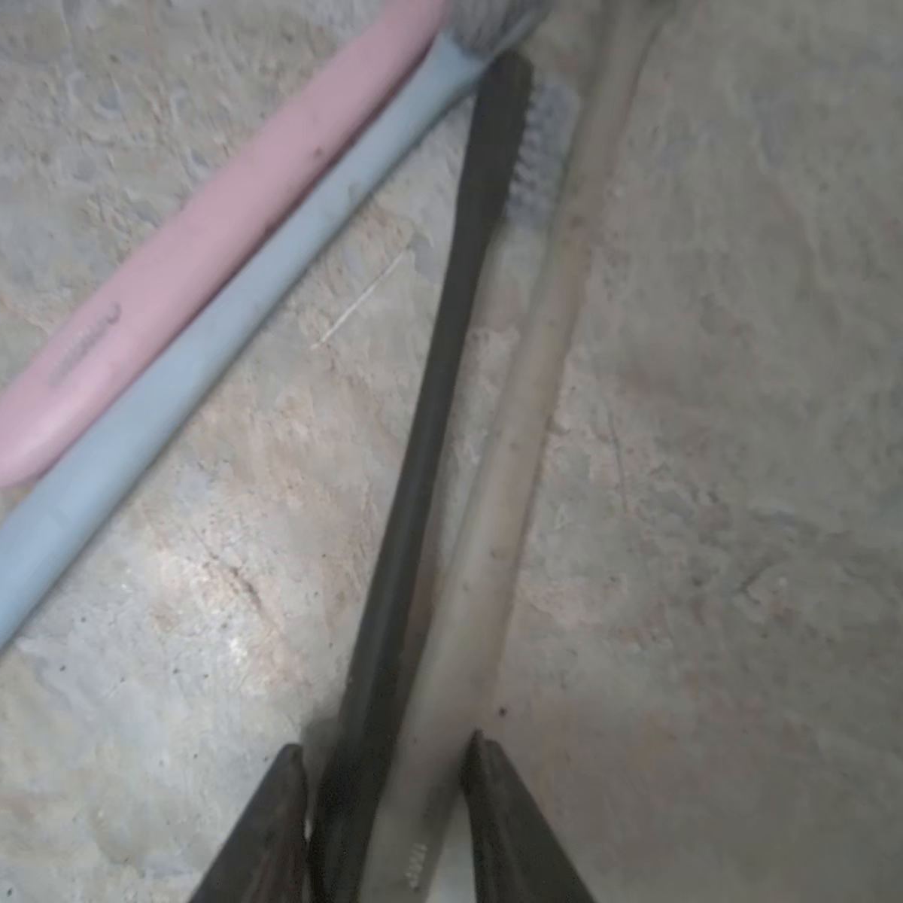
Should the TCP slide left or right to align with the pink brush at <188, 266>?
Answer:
left
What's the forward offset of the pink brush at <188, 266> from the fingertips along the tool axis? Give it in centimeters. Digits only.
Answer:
3.6
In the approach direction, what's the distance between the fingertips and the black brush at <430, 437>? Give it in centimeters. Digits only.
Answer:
2.2
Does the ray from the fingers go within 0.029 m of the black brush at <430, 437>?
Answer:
no
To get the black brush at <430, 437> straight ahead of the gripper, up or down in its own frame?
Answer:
up
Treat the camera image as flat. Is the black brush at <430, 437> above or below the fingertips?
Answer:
above
